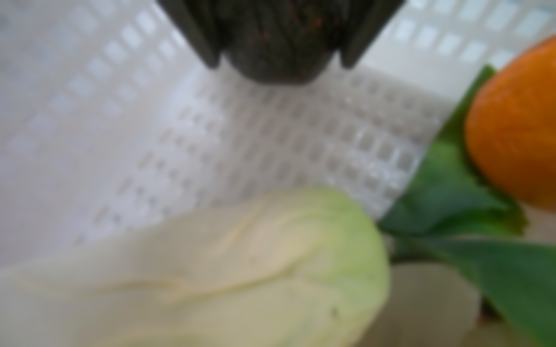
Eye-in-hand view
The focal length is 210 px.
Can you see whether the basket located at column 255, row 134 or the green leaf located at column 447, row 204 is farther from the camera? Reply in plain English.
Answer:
Given the basket located at column 255, row 134 and the green leaf located at column 447, row 204, the farther one from the lens is the basket.
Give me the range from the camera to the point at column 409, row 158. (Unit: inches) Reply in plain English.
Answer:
The point at column 409, row 158 lies at roughly 4.0 inches from the camera.
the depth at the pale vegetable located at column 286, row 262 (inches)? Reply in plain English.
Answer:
The pale vegetable located at column 286, row 262 sits 1.9 inches from the camera.
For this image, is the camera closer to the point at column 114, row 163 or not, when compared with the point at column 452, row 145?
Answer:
No.
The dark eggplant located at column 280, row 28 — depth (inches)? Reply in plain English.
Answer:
The scene depth at the dark eggplant located at column 280, row 28 is 2.8 inches.
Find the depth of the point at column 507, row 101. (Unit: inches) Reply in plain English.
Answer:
The point at column 507, row 101 appears at a camera distance of 2.6 inches.
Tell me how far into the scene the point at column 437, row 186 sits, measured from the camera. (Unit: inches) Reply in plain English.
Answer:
The point at column 437, row 186 sits 2.9 inches from the camera.
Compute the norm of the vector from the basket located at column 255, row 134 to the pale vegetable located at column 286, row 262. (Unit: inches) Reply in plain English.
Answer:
The Euclidean distance from the basket located at column 255, row 134 to the pale vegetable located at column 286, row 262 measures 3.1 inches.
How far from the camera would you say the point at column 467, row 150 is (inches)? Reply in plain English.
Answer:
The point at column 467, row 150 lies at roughly 3.1 inches from the camera.
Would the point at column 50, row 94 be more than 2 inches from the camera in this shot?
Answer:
Yes.
